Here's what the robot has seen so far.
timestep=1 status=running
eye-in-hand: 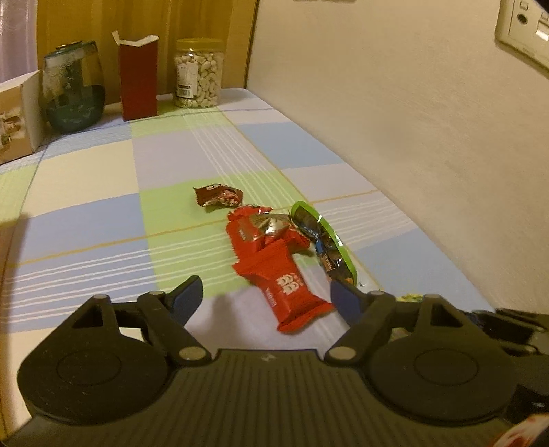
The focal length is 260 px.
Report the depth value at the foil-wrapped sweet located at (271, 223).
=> 8.3 in.
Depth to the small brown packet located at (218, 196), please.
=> 9.8 in.
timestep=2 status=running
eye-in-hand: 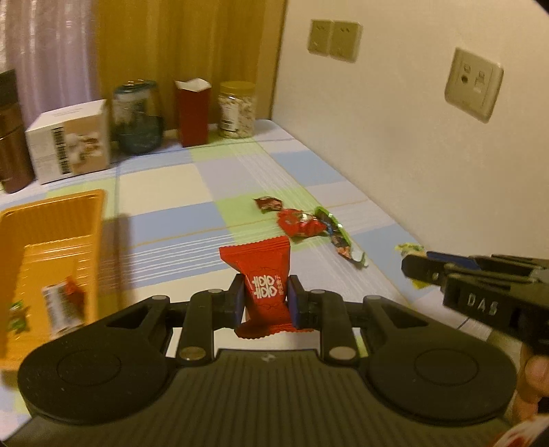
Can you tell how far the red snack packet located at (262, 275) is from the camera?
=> 5.6 in.
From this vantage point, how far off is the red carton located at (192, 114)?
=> 20.7 in.
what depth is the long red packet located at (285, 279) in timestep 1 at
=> 6.8 in.
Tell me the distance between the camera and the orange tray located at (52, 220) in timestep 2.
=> 11.5 in.
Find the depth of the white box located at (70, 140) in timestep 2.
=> 15.5 in.
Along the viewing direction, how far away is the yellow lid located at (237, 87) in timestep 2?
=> 22.3 in.
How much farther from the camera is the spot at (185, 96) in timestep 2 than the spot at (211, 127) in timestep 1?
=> 3.8 in.
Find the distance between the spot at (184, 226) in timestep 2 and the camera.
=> 14.8 in.
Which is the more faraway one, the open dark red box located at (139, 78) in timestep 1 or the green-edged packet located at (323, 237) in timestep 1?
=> The open dark red box.
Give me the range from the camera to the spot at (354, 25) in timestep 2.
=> 15.3 in.
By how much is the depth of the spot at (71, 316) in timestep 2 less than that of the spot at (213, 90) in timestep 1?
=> 9.5 in.
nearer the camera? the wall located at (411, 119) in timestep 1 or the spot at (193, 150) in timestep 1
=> The wall located at (411, 119) in timestep 1.
